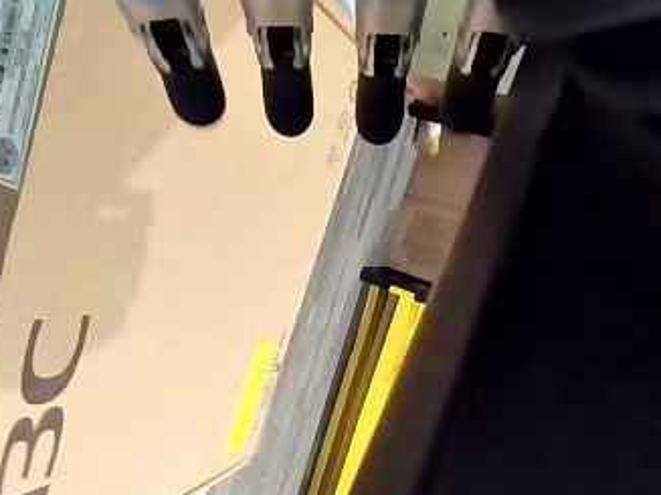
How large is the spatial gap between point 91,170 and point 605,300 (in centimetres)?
30.3

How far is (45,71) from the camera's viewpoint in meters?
0.32

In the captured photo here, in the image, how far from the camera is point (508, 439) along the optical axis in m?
0.10

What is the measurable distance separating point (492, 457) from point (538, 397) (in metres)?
0.01

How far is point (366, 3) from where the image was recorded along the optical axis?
0.448 feet

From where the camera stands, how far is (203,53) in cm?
14.3

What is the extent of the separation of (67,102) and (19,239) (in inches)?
2.89

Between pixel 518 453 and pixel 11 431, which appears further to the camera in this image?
pixel 11 431

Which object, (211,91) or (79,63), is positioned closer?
(211,91)

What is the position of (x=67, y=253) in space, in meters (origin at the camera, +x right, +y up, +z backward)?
(-0.143, -0.004, -0.349)

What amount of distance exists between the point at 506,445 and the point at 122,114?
0.31 m

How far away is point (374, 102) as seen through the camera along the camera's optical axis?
16.0 cm

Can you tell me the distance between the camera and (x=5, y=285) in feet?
1.06

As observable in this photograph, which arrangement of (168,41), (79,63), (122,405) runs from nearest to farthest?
1. (168,41)
2. (79,63)
3. (122,405)

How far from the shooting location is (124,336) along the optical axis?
406 mm

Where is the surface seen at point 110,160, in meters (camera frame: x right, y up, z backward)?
(-0.121, 0.047, -0.356)

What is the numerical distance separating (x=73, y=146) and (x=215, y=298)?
18.0 centimetres

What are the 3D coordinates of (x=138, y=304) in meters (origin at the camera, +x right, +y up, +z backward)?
(-0.124, -0.037, -0.408)

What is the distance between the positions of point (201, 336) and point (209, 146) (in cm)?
14.9

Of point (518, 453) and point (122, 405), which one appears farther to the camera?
point (122, 405)

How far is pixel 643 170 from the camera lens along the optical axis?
0.354ft

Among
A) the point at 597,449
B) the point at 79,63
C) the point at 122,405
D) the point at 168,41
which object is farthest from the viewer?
the point at 122,405

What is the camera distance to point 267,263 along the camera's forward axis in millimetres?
535
